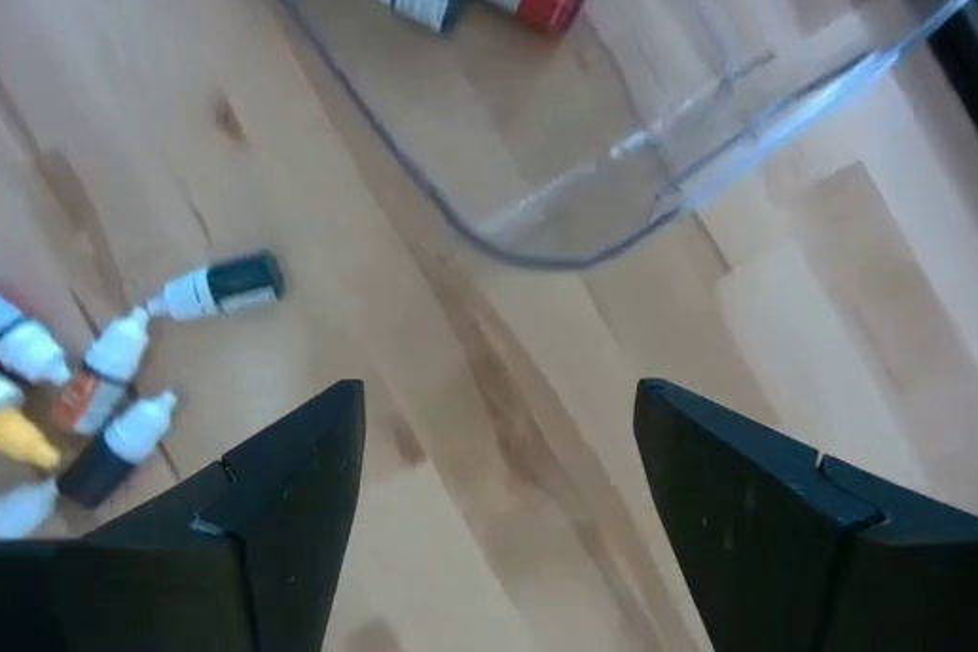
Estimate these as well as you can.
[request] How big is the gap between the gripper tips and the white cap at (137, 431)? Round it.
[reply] ~17 centimeters.
